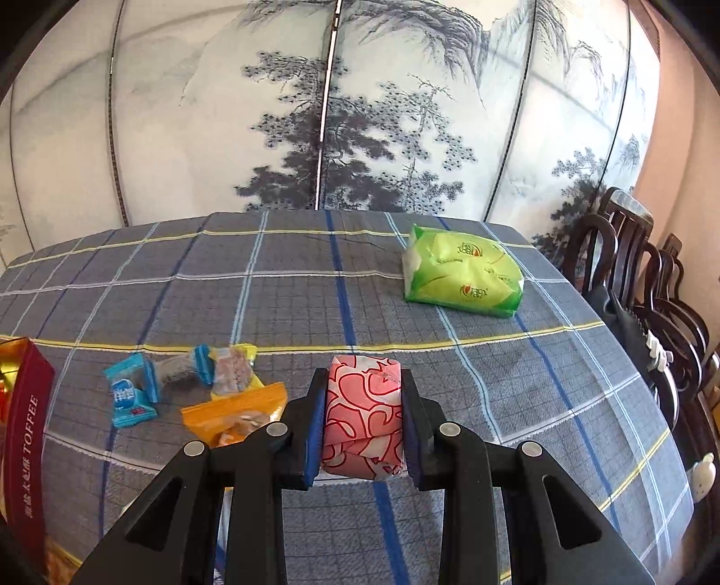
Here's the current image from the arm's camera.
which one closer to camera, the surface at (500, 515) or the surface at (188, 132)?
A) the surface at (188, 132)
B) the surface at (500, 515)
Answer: B
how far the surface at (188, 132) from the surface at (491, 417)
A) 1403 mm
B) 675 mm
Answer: B
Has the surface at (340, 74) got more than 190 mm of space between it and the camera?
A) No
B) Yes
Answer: B
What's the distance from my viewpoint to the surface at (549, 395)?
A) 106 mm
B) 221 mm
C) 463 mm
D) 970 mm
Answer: B
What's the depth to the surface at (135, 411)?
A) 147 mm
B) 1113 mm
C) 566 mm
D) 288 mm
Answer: A
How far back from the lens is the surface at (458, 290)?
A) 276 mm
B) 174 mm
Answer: A
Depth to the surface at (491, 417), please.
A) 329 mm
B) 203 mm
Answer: B
